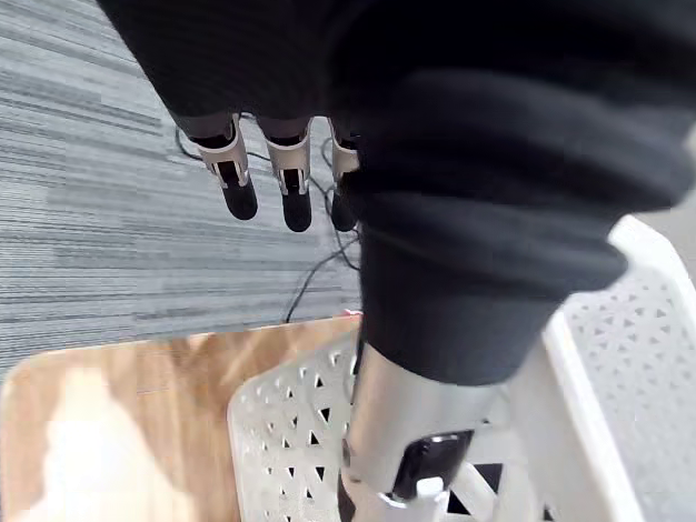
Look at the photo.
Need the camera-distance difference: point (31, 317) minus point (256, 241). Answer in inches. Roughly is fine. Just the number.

-11

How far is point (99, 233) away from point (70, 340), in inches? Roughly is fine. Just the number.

7

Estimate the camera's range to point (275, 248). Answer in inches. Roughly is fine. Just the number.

32

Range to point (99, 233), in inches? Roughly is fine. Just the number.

24

